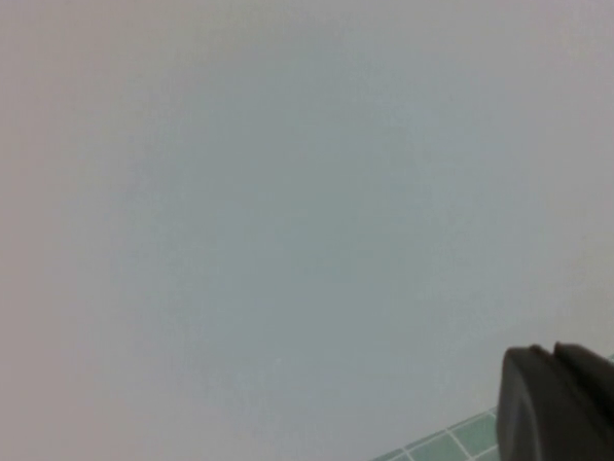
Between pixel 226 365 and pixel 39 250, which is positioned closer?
pixel 39 250

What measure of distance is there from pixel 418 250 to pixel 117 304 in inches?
10.38

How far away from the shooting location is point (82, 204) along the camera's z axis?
0.469 metres

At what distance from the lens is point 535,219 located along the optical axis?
58.7 centimetres

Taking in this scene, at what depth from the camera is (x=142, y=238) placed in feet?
1.603

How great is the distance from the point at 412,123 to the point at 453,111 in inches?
1.49

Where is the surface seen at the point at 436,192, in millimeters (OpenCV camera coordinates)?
(114, -33, 551)

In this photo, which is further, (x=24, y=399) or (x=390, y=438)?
(x=390, y=438)

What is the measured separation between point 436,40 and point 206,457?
41.9 centimetres

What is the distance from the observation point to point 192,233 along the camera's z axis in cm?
49.9

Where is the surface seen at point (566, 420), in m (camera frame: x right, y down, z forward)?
(0.035, 0.025, 0.084)

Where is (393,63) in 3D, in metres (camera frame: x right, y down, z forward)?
(0.069, -0.133, 0.500)

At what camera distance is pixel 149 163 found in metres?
0.470

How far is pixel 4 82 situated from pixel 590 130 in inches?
19.06

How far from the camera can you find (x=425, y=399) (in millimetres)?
621

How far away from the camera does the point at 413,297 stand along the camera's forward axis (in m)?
0.585

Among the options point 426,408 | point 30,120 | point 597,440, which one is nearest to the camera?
point 597,440

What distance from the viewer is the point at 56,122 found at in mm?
443

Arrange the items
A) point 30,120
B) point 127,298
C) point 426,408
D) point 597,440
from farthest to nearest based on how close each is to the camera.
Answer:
point 426,408 > point 127,298 > point 30,120 > point 597,440

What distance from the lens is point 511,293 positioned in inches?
23.82

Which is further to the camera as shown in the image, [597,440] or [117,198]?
[117,198]

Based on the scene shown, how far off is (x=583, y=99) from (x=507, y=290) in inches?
7.38
